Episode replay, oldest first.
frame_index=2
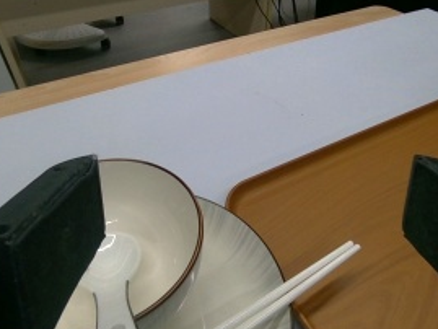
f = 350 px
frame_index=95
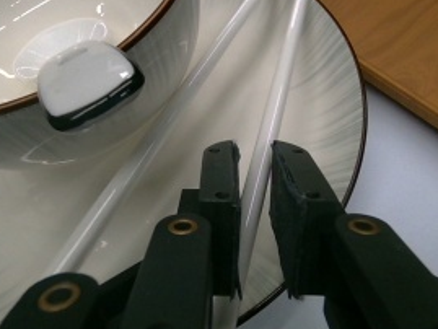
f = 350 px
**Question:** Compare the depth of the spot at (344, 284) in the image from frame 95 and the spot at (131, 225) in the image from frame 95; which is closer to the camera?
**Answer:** The spot at (344, 284) in the image from frame 95.

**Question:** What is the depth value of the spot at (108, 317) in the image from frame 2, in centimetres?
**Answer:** 14.7 cm.

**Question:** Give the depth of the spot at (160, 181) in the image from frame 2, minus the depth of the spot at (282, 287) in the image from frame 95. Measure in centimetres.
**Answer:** 14.2 cm.

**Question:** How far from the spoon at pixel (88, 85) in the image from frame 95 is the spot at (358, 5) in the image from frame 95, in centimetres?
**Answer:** 16.3 cm.

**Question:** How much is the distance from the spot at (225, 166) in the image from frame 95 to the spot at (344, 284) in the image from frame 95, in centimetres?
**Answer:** 3.8 cm.

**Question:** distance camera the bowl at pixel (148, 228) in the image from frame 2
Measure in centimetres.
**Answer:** 24.1 cm.

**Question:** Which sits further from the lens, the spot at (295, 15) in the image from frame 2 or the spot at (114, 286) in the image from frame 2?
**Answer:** The spot at (295, 15) in the image from frame 2.

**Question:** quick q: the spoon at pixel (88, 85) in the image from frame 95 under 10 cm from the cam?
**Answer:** Yes.

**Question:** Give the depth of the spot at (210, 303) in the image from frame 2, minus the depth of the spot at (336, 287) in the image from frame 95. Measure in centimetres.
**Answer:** 15.6 cm.

